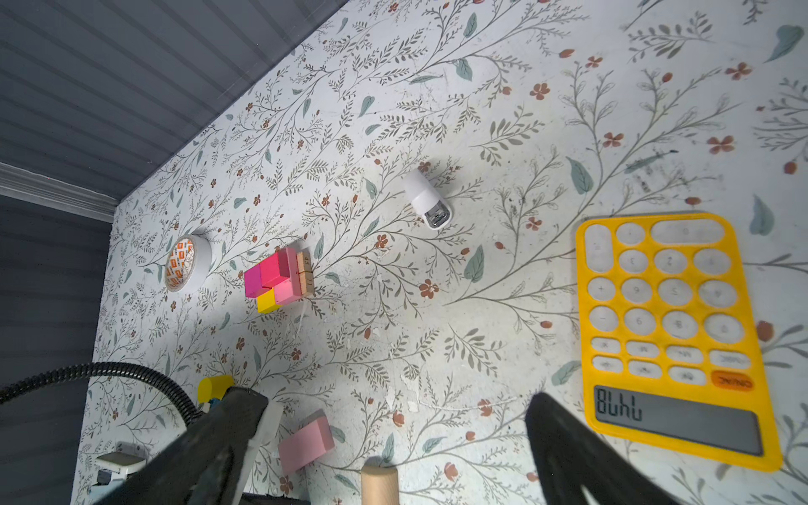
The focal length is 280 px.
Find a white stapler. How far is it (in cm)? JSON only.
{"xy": [426, 199], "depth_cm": 25.3}
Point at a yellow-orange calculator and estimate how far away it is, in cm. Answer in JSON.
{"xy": [673, 337], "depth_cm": 17.9}
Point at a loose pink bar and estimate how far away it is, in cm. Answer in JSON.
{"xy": [304, 444], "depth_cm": 28.7}
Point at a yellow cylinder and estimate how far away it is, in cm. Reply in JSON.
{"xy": [211, 388], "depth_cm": 35.1}
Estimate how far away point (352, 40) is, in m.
0.424
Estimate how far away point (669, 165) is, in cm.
21.2
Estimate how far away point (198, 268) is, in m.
0.449
